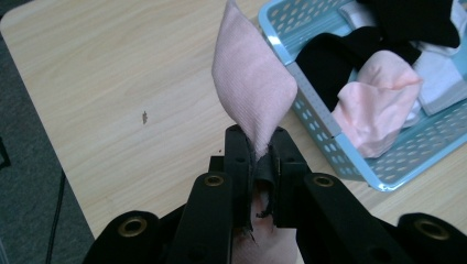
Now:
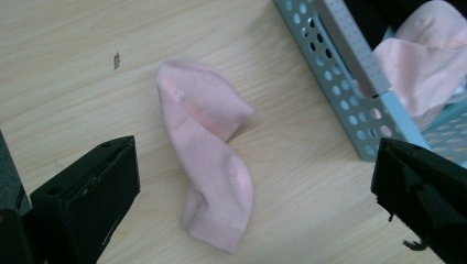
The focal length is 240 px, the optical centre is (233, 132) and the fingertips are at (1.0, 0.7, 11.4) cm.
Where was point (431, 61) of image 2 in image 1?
[382, 99]
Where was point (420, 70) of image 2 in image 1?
[375, 106]
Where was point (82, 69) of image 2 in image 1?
[120, 126]
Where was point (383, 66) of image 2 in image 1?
[348, 104]
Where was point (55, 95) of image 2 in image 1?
[103, 147]
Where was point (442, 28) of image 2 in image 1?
[387, 73]
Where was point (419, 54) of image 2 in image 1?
[373, 94]
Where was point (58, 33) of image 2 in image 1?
[101, 101]
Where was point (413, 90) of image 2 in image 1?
[373, 121]
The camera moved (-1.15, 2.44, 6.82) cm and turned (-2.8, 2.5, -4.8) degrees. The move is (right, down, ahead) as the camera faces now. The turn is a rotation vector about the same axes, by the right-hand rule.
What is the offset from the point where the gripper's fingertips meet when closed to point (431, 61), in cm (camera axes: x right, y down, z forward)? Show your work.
Match in image 1: (382, 99)
Lens distortion: small
Corrected for the turn = (382, 99) rotated by (2.8, -2.5, 4.8) degrees = (371, 100)
Shift in x = 371 - 431 = -60 px
Pixels from centre = 371 - 233 = 138 px
Depth = (focal length * move right - pixels from centre * move ahead) / shift = (240 * (-1.15) - 138 * 6.82) / (-60) = (-276 - 941.16) / (-60) = -1217.16 / (-60) = 20.3 cm
Right of the camera: about 16.9 cm
Down from the camera: about -6.1 cm
From the fingertips = (right, down, depth) - fingertips = (16.9, -6.1, 20.3) - (1.0, 0.7, 11.4) = (15.9, -6.8, 8.9) cm
Between the fingers? no
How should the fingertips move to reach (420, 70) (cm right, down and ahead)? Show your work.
Match in image 1: (375, 106)
Lens distortion: small
Corrected for the turn = (375, 106) rotated by (2.8, -2.5, 4.8) degrees = (364, 106)
Shift in x = 364 - 420 = -56 px
Pixels from centre = 364 - 233 = 131 px
Depth = (focal length * move right - pixels from centre * move ahead) / shift = (240 * (-1.15) - 131 * 6.82) / (-56) = (-276 - 893.42) / (-56) = -1169.42 / (-56) = 20.9 cm
Right of the camera: about 16.4 cm
Down from the camera: about -5.5 cm
From the fingertips = (right, down, depth) - fingertips = (16.4, -5.5, 20.9) - (1.0, 0.7, 11.4) = (15.4, -6.2, 9.5) cm
Between the fingers? no
